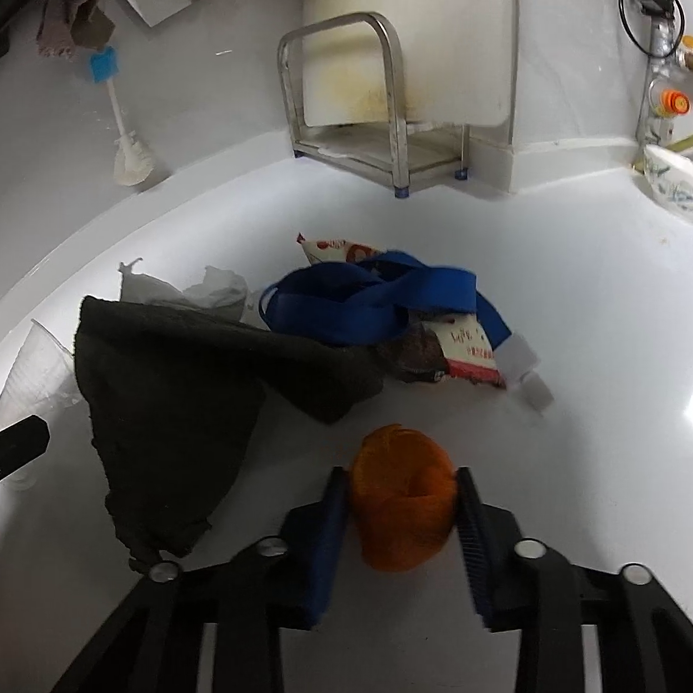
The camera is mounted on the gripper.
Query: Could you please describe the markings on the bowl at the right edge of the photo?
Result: The white bowl has a greenish leafy or floral pattern on its outside.
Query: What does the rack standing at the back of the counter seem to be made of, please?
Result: Shiny metal, perhaps stainless steel
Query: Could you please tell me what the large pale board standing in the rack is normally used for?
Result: Cutting food on
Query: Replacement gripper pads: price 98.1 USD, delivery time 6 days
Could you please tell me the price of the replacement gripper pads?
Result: 98.1 USD
Query: Judging by the image, how wide do you think the orange peel at column 401, row 503 is? Answer in millimeters. Digits only.
Result: 32
